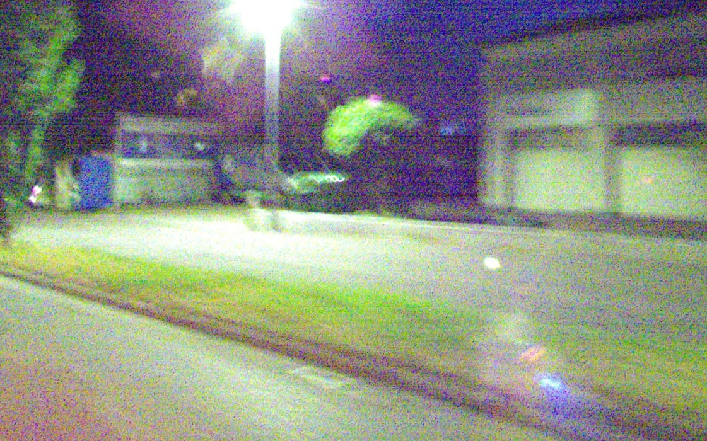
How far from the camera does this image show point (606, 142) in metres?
20.0

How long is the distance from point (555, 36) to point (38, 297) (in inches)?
659

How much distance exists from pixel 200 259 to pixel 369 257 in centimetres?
306

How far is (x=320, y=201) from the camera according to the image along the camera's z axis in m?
17.3

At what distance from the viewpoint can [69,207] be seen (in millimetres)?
26486

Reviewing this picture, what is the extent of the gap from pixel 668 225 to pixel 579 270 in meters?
10.1

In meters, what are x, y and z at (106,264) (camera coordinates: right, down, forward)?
(-4.04, 0.68, 10.66)

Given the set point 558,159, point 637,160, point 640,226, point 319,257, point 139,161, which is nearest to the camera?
point 319,257

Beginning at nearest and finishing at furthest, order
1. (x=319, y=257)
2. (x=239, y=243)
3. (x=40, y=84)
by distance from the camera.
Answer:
(x=319, y=257)
(x=40, y=84)
(x=239, y=243)

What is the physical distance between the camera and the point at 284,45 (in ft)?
127

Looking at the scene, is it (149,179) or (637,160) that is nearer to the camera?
(637,160)

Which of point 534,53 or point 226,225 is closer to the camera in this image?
point 226,225

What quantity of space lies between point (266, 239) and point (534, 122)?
36.8ft

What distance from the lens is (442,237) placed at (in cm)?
1294

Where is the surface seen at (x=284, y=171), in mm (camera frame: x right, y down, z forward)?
(-2789, -1957, 25813)

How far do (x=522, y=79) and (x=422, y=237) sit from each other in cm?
1128

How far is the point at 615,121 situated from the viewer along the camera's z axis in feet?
64.7

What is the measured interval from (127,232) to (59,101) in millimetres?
5393

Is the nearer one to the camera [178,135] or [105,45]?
[178,135]

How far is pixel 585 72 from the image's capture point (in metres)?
20.4

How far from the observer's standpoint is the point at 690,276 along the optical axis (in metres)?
8.49

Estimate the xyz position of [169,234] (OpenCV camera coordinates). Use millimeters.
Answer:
(-4997, 336, 17558)

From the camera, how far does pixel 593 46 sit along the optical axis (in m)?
20.0
